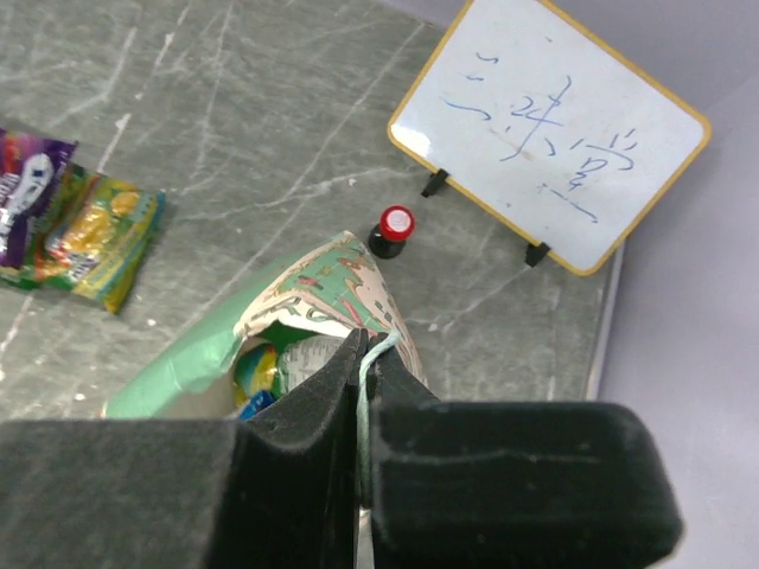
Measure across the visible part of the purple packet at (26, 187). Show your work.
Real size: about 12.9 cm
Edges: (10, 267), (38, 136)
Size in pixels = sqrt((38 - 10)^2 + (267 - 136)^2) = 134 px
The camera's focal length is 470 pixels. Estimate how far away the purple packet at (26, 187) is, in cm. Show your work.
Depth = focal length * real size / size in pixels = 470 * 12.9 / 134 = 45.2 cm
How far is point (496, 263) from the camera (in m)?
0.56
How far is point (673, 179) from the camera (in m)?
0.52
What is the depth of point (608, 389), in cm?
58.4
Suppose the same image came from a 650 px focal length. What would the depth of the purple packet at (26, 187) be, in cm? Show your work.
Depth = focal length * real size / size in pixels = 650 * 12.9 / 134 = 62.6 cm
